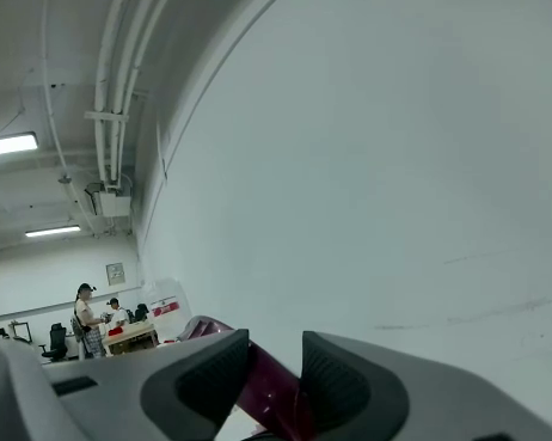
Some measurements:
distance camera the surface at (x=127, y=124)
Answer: 2068 millimeters.
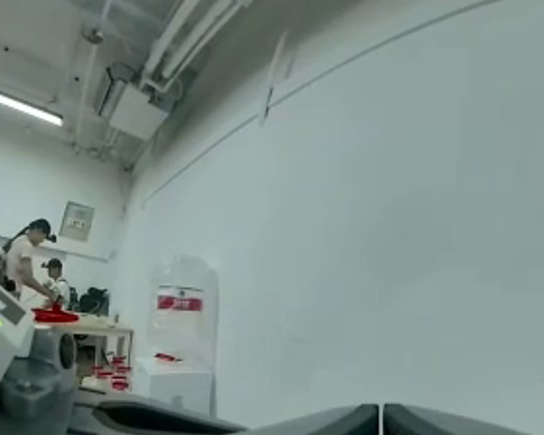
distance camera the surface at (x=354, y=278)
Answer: 777 millimeters.
